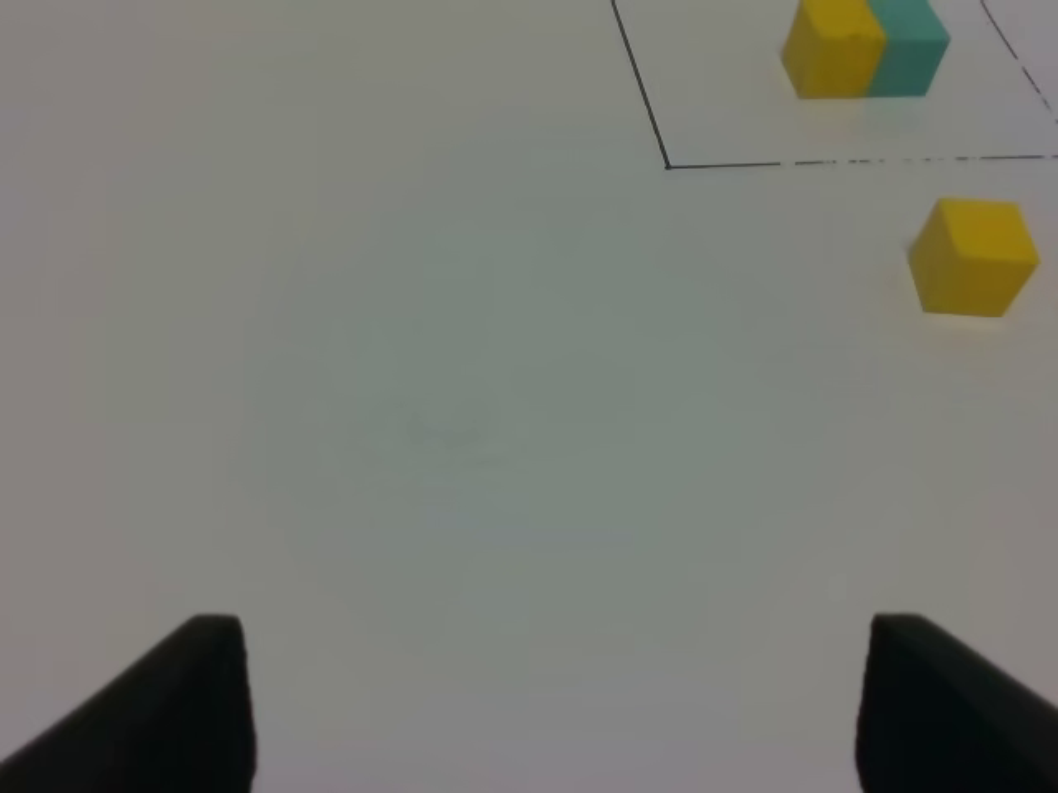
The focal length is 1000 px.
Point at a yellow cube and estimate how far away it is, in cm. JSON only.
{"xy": [972, 256], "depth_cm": 46.7}
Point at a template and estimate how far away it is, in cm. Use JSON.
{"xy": [728, 157], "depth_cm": 55.5}
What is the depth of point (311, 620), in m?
0.374
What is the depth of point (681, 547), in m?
0.403
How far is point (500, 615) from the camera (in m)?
0.380
